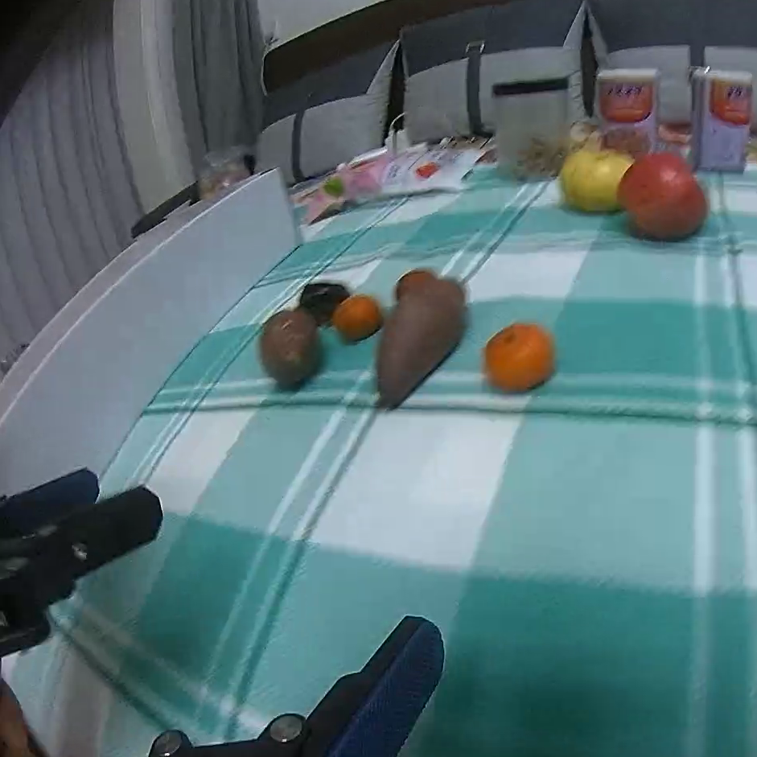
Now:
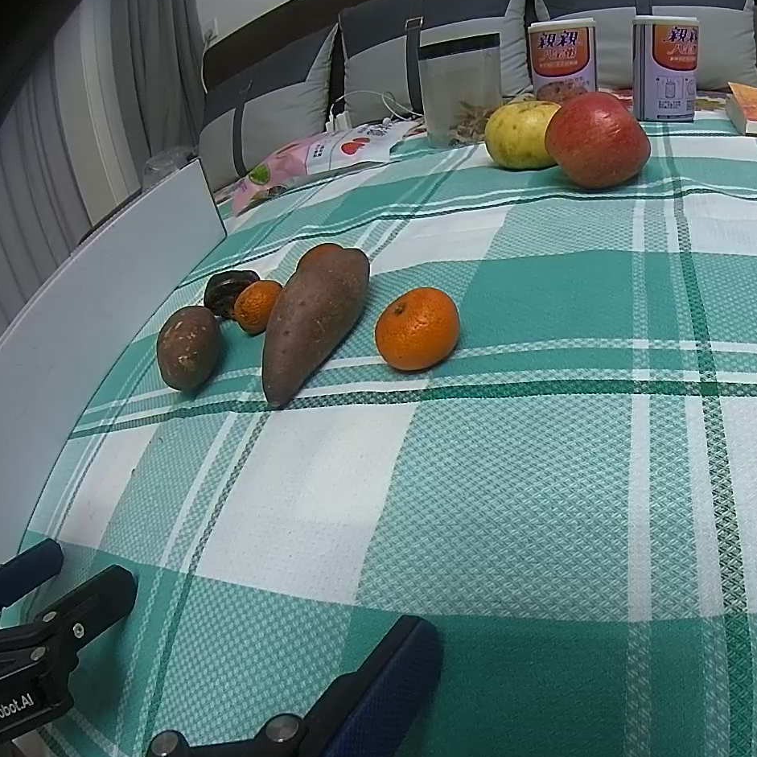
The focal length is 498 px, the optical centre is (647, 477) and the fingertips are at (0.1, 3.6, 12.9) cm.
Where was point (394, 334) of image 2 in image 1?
[502, 360]
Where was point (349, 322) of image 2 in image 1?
[450, 343]
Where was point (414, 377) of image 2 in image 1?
[516, 396]
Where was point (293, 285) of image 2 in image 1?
[400, 307]
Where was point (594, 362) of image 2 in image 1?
[667, 396]
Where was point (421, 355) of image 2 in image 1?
[524, 379]
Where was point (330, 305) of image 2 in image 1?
[435, 327]
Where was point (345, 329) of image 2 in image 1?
[447, 348]
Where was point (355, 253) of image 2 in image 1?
[453, 282]
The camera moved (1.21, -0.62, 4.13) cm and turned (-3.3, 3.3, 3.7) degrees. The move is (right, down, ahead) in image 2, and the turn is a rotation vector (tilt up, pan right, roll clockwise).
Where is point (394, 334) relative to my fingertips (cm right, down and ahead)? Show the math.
Same point in image 1: (502, 360)
Lens distortion: too large to triangulate
Depth ≈ 15.5 cm
Right of the camera ≈ -9.0 cm
Down from the camera ≈ -5.1 cm
From the fingertips = (right, down, depth) - fingertips = (-9.0, -5.1, 15.5) - (0.1, 3.6, 12.9) = (-9.1, -8.7, 2.6) cm
Is that point where the fingertips would close? no
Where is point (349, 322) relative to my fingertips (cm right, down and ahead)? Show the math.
Same point in image 1: (450, 343)
Lens distortion: too large to triangulate
Depth ≈ 17.9 cm
Right of the camera ≈ -12.9 cm
Down from the camera ≈ -6.7 cm
From the fingertips = (right, down, depth) - fingertips = (-12.9, -6.7, 17.9) - (0.1, 3.6, 12.9) = (-13.0, -10.3, 5.0) cm
Is that point where the fingertips would close? no
